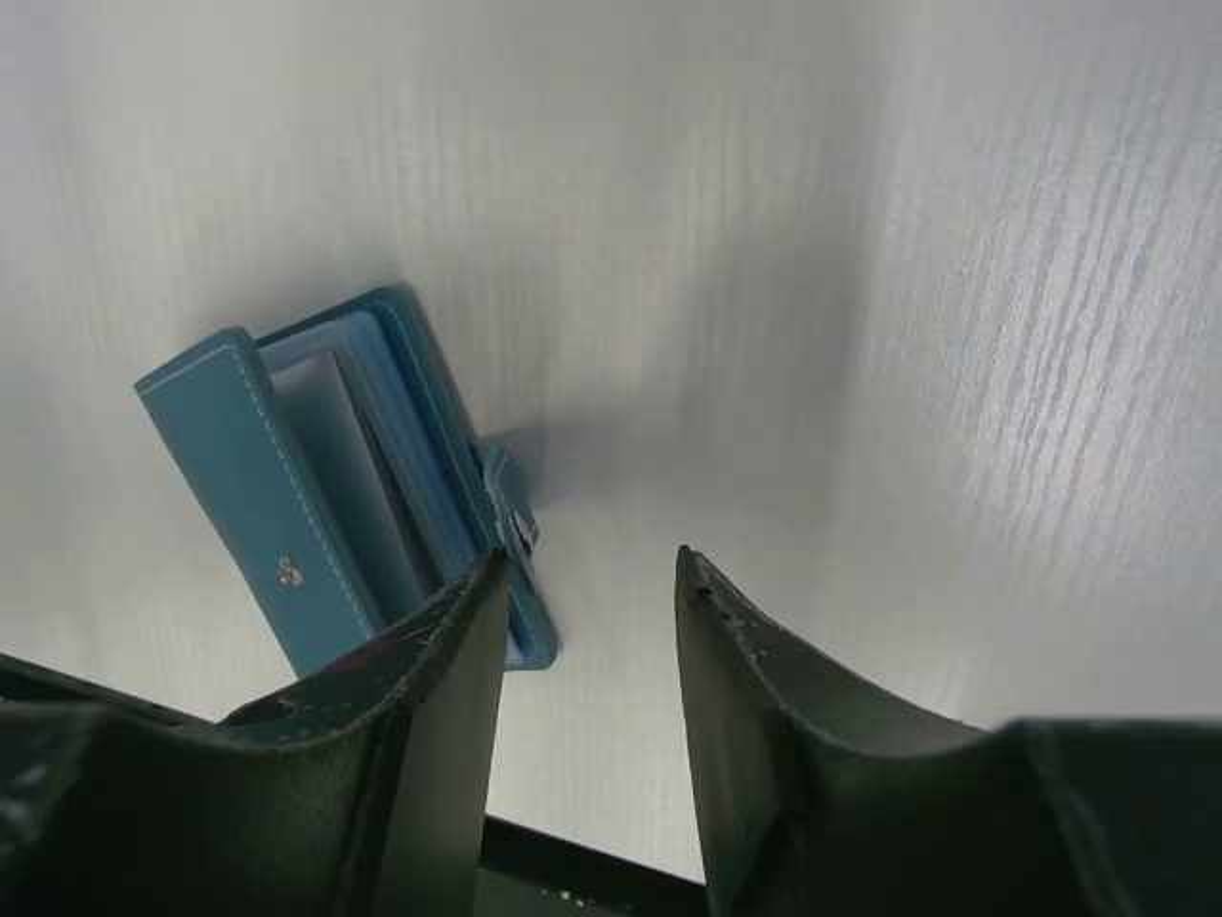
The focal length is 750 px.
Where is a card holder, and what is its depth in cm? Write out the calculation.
Pixel: (319, 440)
Endpoints: (244, 578), (480, 443)
Size in the image = sqrt((480 - 244)**2 + (578 - 443)**2) = 272 px
True size ~ 6.2 cm
Distance = focal length * true size / size in the image = 750 * 6.2 / 272 = 17.1 cm
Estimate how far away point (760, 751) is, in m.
0.070
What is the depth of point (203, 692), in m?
0.258
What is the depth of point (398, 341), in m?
0.171
